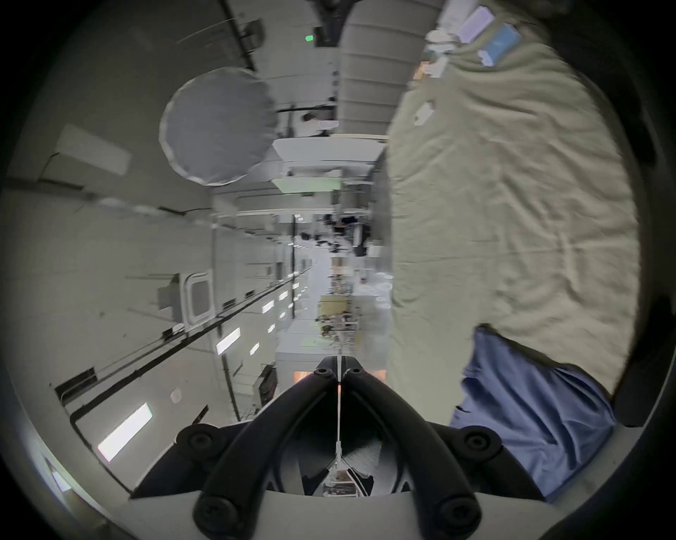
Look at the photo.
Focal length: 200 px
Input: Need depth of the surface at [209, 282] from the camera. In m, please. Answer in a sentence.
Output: It's about 3.44 meters away.
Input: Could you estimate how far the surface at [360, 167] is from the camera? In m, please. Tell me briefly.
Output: Around 3.71 meters.
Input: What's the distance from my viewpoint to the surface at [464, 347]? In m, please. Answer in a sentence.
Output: I'd say 0.45 meters.
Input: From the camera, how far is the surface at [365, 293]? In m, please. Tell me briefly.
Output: Roughly 4.91 meters.
